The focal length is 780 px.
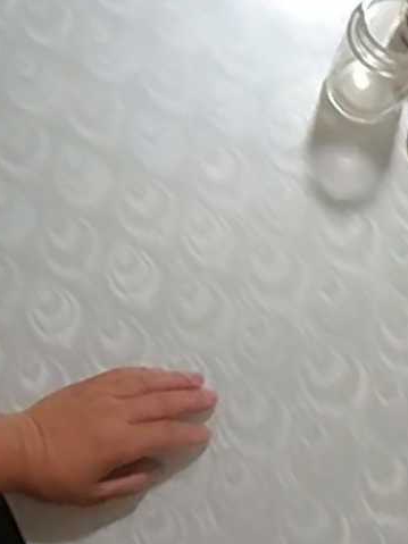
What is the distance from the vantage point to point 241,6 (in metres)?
0.69

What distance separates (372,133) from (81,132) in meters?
0.25

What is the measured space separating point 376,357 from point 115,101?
0.992 ft

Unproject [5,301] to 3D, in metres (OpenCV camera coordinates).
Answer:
(-0.158, 0.023, 0.622)

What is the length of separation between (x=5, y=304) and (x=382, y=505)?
33.3cm

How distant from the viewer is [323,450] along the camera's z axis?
0.61 m

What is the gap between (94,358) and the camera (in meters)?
0.61

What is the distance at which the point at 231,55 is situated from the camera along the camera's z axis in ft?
2.22

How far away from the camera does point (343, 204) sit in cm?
64.5

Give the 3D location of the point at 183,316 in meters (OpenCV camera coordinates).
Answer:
(-0.016, 0.035, 0.623)

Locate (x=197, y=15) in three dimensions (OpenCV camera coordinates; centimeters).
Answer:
(-0.6, -22.6, 68.7)

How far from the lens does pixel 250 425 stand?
609 millimetres

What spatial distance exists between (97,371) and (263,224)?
0.576 feet

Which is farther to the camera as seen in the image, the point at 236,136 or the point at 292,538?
the point at 236,136

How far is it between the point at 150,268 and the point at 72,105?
15.5cm

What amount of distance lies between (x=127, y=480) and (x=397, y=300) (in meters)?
0.25

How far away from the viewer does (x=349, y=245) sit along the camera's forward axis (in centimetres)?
63.6

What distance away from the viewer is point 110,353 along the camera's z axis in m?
0.61

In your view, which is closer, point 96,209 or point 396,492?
point 396,492

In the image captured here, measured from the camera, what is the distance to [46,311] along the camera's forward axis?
62.2cm
